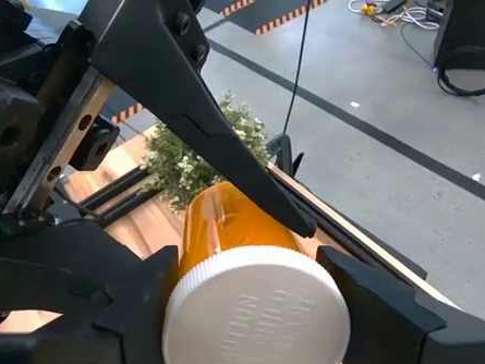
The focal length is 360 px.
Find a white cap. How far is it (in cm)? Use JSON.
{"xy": [256, 328], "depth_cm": 8.4}
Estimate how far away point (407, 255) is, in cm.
138.9
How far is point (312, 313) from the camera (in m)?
0.083
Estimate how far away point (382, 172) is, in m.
1.661
